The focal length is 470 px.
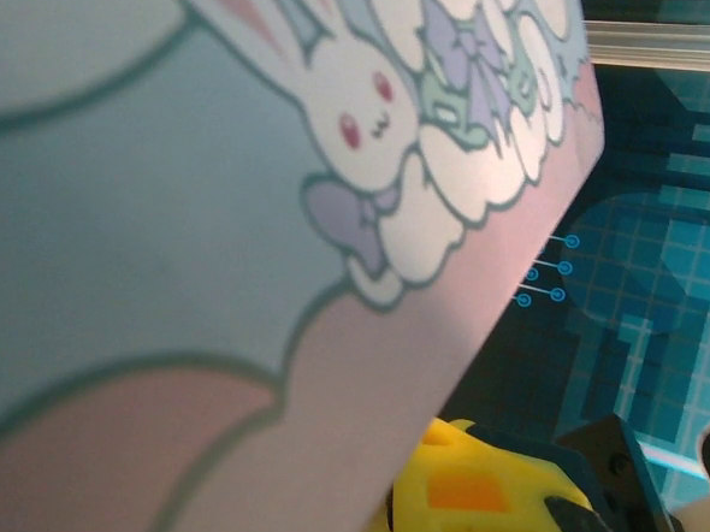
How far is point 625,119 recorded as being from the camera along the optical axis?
0.62 metres

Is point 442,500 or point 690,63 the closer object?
point 442,500

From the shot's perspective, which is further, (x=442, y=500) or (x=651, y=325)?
(x=651, y=325)

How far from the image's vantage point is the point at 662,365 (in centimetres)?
55.8

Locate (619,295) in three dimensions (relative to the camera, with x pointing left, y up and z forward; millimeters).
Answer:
(-339, -38, 590)

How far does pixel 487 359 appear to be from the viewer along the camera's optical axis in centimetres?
63.8

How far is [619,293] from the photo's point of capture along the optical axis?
59.1 cm

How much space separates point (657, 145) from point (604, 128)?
0.227ft

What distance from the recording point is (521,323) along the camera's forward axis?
2.064 ft

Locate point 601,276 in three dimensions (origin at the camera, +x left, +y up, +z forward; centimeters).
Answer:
(-32.2, -1.3, 60.2)

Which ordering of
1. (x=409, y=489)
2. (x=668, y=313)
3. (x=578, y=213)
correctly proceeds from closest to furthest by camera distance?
(x=409, y=489) → (x=668, y=313) → (x=578, y=213)

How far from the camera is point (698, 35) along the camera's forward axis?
0.58 meters

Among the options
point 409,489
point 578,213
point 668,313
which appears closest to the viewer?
point 409,489

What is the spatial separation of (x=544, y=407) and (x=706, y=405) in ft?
0.59

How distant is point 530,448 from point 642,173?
0.61m

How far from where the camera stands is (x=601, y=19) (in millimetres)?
616

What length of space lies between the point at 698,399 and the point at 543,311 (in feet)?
0.65

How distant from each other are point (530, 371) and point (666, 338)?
167 mm

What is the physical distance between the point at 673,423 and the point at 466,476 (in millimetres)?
618

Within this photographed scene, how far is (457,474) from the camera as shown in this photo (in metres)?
0.07

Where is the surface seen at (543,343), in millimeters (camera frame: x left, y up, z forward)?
(-250, -103, 614)

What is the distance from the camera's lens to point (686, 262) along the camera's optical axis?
56.7 cm
